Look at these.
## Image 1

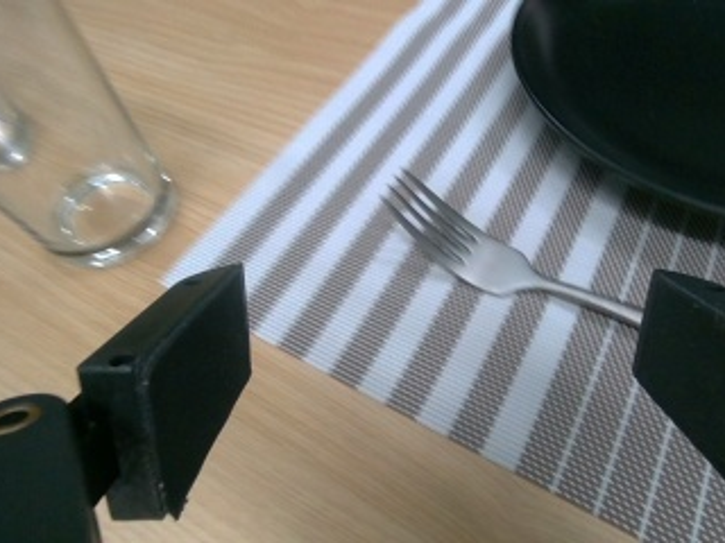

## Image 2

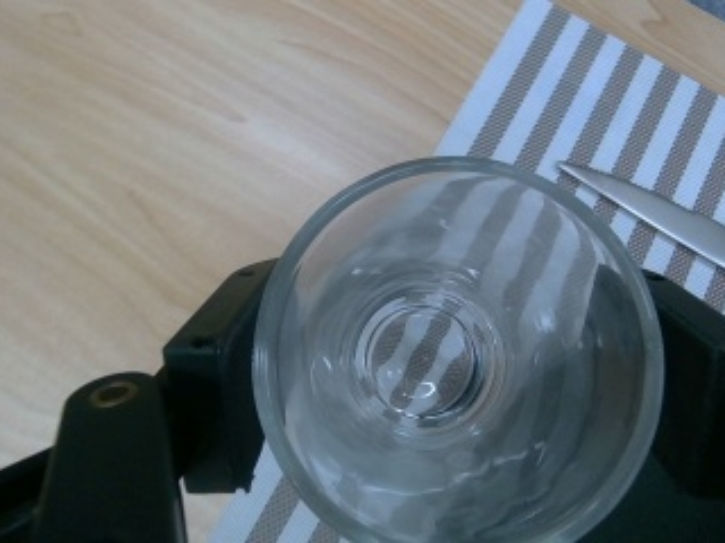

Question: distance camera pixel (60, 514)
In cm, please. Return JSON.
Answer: {"result_cm": 5.0}

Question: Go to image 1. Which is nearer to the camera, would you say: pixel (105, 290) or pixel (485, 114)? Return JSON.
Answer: {"result": "pixel (105, 290)"}

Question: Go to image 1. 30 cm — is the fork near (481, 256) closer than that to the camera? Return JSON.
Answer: {"result": true}

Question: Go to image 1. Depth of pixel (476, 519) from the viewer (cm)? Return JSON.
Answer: {"result_cm": 14.1}

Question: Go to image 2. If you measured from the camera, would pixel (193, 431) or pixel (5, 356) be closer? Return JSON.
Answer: {"result": "pixel (193, 431)"}

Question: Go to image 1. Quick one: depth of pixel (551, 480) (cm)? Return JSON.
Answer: {"result_cm": 14.4}

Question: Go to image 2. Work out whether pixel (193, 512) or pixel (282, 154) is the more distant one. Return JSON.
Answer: {"result": "pixel (282, 154)"}

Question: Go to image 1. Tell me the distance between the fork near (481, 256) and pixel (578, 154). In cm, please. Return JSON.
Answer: {"result_cm": 7.5}

